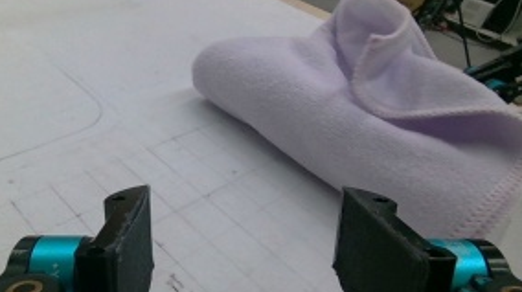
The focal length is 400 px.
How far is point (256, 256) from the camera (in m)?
0.183
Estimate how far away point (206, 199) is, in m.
0.206
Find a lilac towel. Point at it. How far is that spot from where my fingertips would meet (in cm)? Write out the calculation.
Where the fingertips would meet: pixel (240, 224), depth ≈ 11.4 cm
Lilac towel: pixel (379, 118), depth ≈ 20.5 cm
Forward = object depth − fingertip depth = 20.5 − 11.4 = 9.1 cm
Right of the fingertips ≈ 8.0 cm
Down from the fingertips ≈ -4.9 cm
Straight-line distance = √(forward² + right² + down²) = √(9.1² + 8.0² + (-4.9)²) = 13.1 cm
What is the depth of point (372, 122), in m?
0.201
